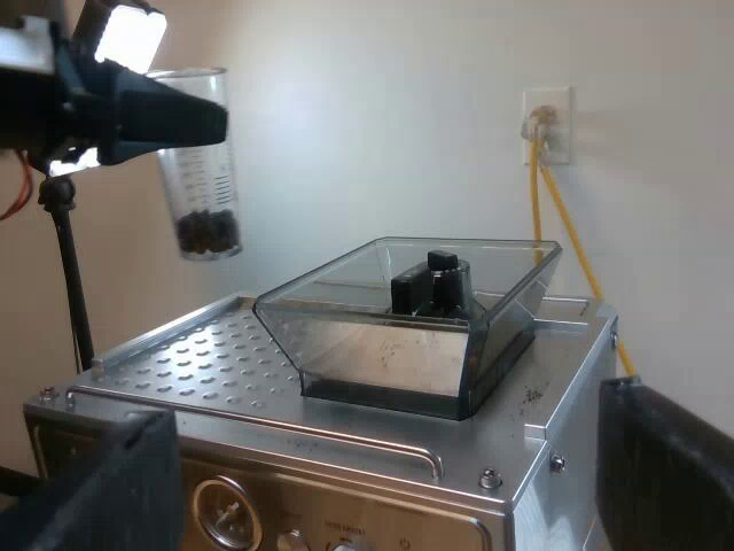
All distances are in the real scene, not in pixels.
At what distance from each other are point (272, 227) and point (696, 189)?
0.76 metres

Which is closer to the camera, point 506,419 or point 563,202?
point 506,419

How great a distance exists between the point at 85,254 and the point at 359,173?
741 millimetres

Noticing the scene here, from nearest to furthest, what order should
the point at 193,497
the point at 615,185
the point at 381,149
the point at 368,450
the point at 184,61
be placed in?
the point at 368,450
the point at 193,497
the point at 615,185
the point at 381,149
the point at 184,61

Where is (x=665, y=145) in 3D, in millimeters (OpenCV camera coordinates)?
(421, -209, 1031)

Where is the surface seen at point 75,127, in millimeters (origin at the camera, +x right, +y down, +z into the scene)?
(-157, -83, 368)

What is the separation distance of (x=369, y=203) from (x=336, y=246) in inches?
4.40

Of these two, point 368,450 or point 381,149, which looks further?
point 381,149

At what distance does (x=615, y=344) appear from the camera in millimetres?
480

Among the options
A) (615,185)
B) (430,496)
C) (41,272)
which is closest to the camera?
(430,496)

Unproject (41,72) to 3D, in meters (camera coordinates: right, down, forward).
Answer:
(-0.168, -0.108, 0.355)

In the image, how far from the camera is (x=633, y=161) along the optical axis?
3.471 feet

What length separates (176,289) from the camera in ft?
5.01

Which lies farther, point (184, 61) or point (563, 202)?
point (184, 61)

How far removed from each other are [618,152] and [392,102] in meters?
0.38

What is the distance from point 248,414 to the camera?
14.51 inches

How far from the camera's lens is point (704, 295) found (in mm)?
1063

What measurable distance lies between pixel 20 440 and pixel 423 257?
1916 millimetres

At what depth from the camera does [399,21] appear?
1160 mm

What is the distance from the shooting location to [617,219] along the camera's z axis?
109.1 cm

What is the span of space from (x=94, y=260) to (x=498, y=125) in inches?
38.80

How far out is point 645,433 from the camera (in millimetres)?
93

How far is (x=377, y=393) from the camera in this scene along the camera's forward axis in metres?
0.36
